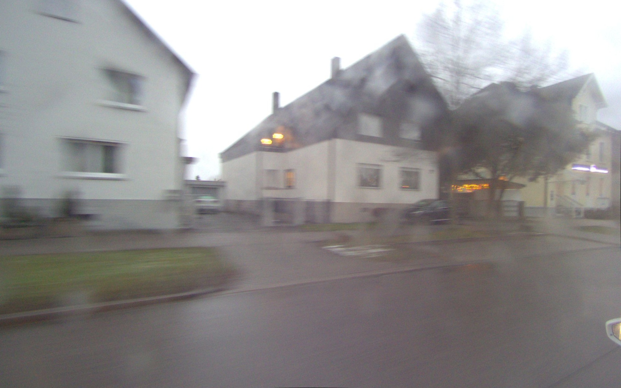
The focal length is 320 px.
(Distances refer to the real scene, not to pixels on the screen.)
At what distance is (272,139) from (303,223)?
10185 millimetres

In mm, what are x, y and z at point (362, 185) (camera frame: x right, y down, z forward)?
(2841, -577, 18132)

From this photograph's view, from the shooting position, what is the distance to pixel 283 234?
36.8ft

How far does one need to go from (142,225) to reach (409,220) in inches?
516

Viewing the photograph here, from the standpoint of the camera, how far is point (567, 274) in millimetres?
6541

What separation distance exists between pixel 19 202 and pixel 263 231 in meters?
8.21

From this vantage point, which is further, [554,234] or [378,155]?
[378,155]

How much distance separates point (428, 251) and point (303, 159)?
12.3 m

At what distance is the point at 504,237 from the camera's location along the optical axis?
12.8 metres

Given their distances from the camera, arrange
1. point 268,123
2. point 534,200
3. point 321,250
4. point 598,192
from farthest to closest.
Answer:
point 598,192 > point 534,200 > point 268,123 > point 321,250

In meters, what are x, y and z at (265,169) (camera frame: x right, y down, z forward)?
(-3.39, -1.83, 22.53)

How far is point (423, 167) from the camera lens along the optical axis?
20.5 meters

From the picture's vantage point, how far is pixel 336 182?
56.6 feet

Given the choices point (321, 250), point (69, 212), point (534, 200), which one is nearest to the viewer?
point (321, 250)

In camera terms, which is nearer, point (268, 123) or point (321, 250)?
point (321, 250)

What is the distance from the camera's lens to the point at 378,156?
1861 centimetres

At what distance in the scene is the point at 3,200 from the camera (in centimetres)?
1012

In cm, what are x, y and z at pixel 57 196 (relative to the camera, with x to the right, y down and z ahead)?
(-900, 0, 1122)

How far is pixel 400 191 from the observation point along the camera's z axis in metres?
19.5

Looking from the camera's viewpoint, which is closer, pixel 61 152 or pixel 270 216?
pixel 61 152

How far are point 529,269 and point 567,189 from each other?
1159 inches

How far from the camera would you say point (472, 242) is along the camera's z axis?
1117cm

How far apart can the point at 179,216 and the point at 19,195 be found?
5.14 metres
